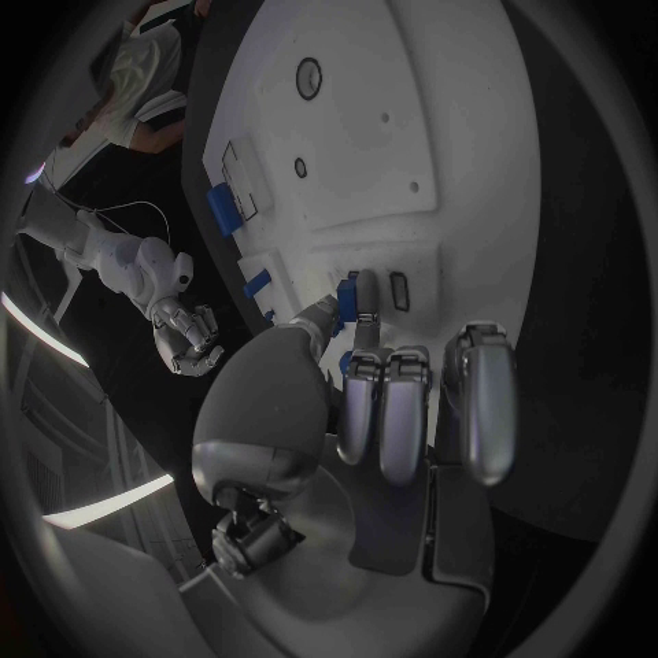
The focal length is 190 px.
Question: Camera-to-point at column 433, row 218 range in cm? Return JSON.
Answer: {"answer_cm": 8.5}

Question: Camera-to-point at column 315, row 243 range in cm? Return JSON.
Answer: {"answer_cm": 16.4}

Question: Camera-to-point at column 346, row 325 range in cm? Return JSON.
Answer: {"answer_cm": 20.6}

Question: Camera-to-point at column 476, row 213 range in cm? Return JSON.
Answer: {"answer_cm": 6.8}

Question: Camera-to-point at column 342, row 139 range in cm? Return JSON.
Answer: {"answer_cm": 8.5}

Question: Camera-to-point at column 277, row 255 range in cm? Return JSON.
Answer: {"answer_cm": 21.8}

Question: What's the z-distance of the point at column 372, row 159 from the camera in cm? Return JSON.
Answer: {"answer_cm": 8.2}

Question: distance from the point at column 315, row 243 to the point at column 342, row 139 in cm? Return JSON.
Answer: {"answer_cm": 8.5}

